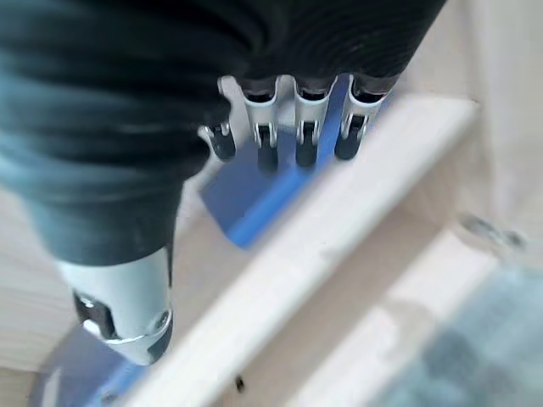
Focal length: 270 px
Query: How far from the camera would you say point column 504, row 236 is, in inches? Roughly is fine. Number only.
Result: 17
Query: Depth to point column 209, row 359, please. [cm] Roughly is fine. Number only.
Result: 34
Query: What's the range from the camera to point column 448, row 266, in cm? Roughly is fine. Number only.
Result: 55
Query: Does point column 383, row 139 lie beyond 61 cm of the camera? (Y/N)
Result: N.
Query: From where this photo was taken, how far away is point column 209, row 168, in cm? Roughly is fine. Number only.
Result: 56
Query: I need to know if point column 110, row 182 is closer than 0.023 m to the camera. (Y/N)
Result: N.
